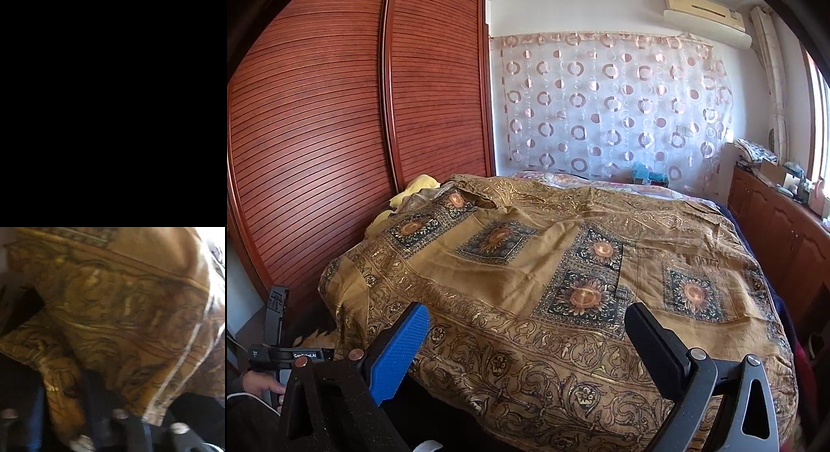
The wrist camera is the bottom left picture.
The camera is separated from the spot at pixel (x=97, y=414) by 0.083 m.
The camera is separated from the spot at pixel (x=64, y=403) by 0.099 m.
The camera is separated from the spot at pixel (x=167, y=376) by 0.088 m.
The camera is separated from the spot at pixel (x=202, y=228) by 1.867 m.
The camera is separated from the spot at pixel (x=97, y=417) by 0.081 m.
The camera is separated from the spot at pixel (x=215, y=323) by 0.087 m.
